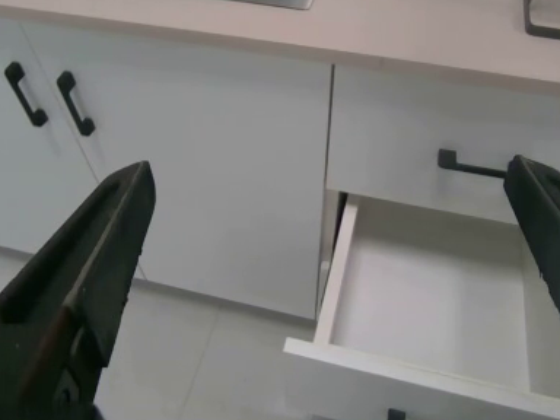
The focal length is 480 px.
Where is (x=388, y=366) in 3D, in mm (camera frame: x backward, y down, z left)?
(-543, 174, -121)

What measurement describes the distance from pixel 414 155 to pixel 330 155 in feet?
0.360

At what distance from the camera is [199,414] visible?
1.050 meters

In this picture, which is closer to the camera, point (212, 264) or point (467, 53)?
point (467, 53)

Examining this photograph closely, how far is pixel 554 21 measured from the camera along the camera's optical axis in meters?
0.526

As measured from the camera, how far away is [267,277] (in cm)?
96.1

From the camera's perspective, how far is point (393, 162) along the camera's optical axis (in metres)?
0.620

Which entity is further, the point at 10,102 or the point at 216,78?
the point at 10,102

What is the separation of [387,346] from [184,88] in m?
0.475

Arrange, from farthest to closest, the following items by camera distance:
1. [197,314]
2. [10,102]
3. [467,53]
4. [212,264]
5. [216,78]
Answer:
1. [197,314]
2. [212,264]
3. [10,102]
4. [216,78]
5. [467,53]

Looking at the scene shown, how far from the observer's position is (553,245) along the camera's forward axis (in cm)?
10.8

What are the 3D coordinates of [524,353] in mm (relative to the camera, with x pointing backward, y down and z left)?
(-733, 219, -372)

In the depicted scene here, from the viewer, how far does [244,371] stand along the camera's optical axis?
1101 millimetres

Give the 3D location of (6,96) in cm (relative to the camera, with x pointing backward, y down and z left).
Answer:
(-71.6, -16.5, 39.8)

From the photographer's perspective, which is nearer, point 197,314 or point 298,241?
point 298,241

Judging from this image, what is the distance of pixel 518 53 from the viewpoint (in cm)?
48.9

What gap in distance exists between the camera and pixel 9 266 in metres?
1.271

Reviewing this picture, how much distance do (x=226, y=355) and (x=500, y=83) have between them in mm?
862

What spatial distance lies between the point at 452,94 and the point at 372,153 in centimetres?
13.5

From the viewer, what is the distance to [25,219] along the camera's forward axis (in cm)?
102.3

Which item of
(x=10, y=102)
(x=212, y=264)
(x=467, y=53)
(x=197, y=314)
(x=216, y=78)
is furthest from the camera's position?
(x=197, y=314)

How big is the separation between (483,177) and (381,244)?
280 mm

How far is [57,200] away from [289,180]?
0.483 metres
